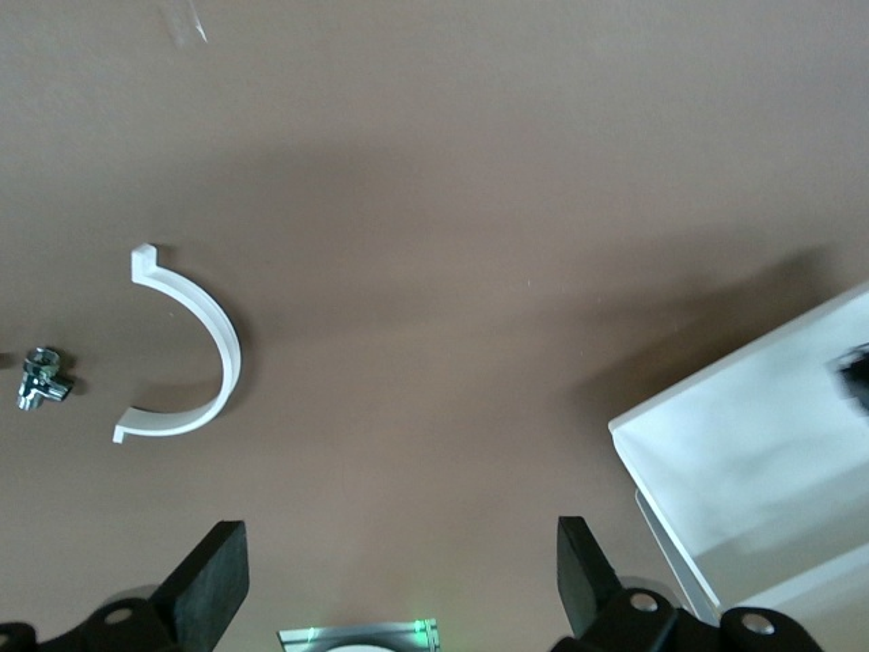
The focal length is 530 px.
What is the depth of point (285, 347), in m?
0.47
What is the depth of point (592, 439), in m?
0.51
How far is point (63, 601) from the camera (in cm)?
60.7
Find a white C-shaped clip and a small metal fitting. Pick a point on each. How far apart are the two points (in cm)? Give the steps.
White C-shaped clip: pixel (231, 359), depth ≈ 45.1 cm
Small metal fitting: pixel (42, 381), depth ≈ 45.6 cm
Offset in the image plane ≈ 17.0 cm
Depth offset = 45.6 - 45.1 = 0.5 cm
Straight-line distance = √(offset in the image plane² + depth offset²) = √(17.0² + 0.5²) = 17.0 cm
